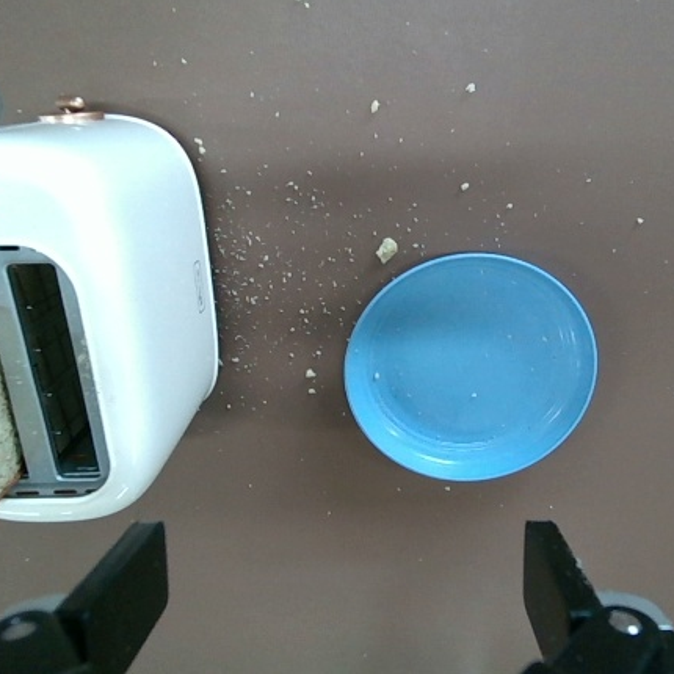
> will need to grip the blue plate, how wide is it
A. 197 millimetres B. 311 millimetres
A
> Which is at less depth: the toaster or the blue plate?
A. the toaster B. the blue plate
A
